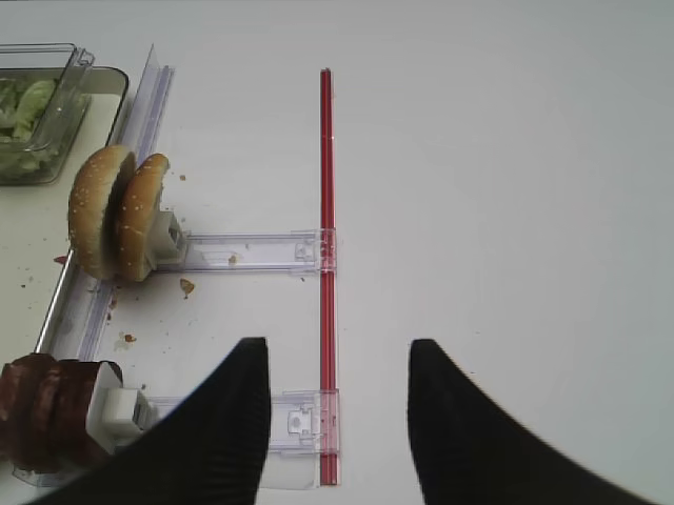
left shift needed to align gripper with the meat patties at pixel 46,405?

yes

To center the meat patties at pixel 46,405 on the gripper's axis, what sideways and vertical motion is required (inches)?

5.2 in left, 3.3 in down.

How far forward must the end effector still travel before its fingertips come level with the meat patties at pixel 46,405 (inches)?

3.6 in forward.

